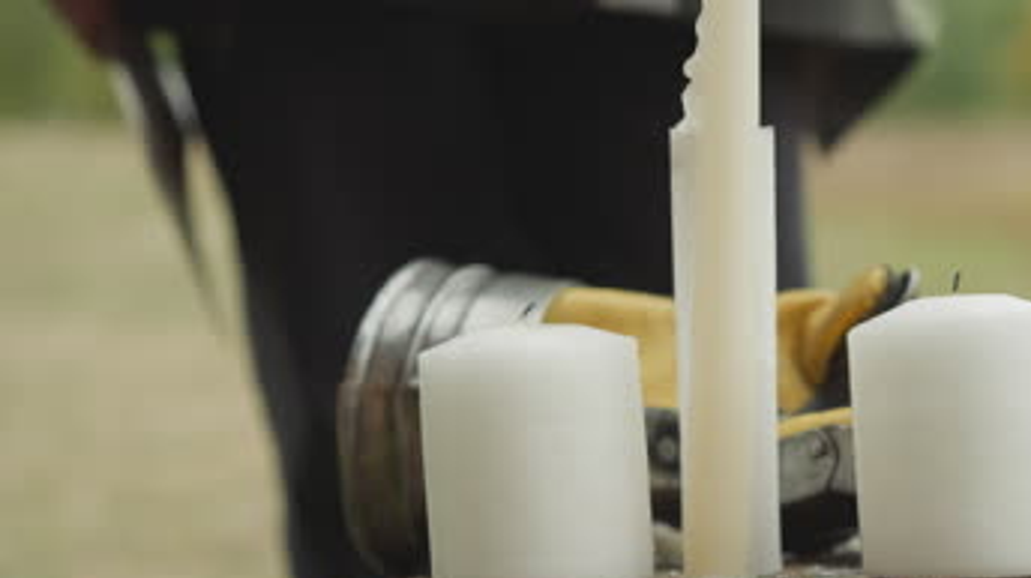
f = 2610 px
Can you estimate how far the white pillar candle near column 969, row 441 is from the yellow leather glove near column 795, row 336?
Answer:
About 19.6cm.
